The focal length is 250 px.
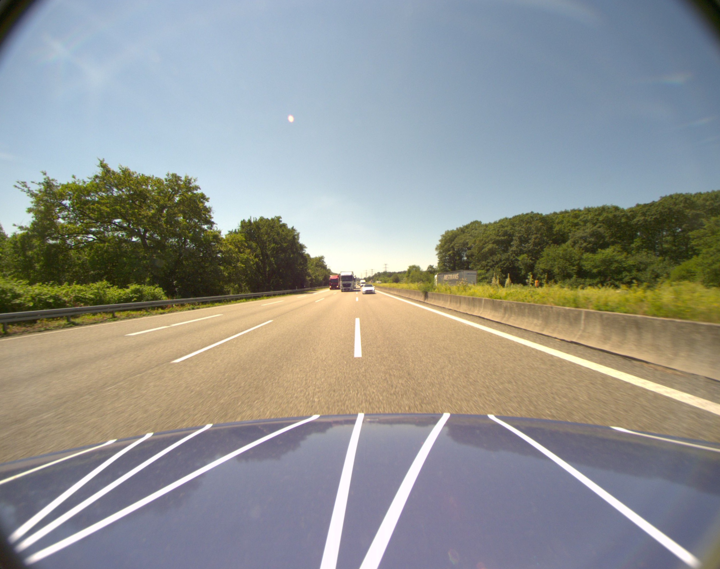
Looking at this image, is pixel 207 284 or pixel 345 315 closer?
pixel 345 315

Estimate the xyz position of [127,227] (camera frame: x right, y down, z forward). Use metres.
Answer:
(-23.78, -6.08, 25.67)

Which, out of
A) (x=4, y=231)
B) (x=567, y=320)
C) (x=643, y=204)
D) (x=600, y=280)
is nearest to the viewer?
(x=567, y=320)

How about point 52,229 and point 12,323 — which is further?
point 52,229

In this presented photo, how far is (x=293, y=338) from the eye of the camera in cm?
787

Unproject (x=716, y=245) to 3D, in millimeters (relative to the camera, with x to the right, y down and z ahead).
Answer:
(40674, -4770, 28966)

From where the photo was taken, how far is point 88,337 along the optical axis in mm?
8894

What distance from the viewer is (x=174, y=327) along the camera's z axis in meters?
10.7

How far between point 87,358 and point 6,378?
129 cm

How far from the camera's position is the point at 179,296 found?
24.7 metres

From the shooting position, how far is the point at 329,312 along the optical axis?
14.6 meters

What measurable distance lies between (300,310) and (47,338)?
33.9 feet

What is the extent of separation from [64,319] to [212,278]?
1420cm

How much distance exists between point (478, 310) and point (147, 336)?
495 inches

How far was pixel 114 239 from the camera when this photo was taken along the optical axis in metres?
31.9

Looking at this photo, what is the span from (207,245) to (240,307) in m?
13.3

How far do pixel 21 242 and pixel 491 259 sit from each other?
91796mm

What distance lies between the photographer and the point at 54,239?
2667cm

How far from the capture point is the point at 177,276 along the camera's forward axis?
26.7 m

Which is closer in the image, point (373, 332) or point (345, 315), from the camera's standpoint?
point (373, 332)

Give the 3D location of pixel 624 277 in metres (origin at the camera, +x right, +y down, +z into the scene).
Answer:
(58.40, -2.24, 56.05)

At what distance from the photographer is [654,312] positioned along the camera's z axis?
182 inches

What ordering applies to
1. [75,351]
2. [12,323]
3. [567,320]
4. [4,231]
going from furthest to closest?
[4,231] → [12,323] → [75,351] → [567,320]
